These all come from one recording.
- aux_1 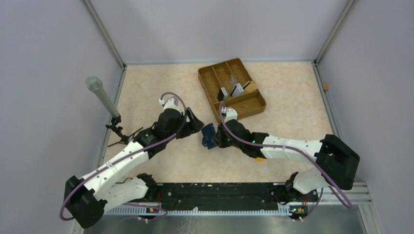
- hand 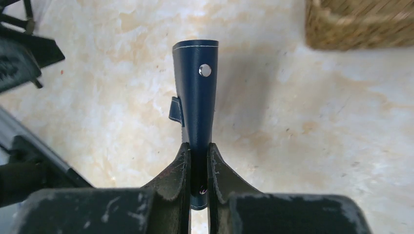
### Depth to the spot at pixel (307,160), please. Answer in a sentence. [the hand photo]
The spot at pixel (307,160) has a depth from the camera of 0.195m.

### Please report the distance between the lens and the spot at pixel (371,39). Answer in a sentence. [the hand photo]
The camera sees the spot at pixel (371,39) at a depth of 0.144m.

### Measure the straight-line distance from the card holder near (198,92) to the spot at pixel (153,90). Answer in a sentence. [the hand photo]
The straight-line distance between the card holder near (198,92) and the spot at pixel (153,90) is 0.168m.

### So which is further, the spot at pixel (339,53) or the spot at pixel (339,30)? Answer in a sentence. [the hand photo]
Checking the spot at pixel (339,53) against the spot at pixel (339,30), the farther from the camera turns out to be the spot at pixel (339,53).

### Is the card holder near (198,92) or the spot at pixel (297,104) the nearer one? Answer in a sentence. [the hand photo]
Depth-wise, of the card holder near (198,92) and the spot at pixel (297,104), the nearer is the card holder near (198,92).

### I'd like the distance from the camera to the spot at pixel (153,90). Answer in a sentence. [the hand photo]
The depth of the spot at pixel (153,90) is 0.268m.

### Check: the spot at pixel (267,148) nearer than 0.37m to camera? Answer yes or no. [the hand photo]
yes

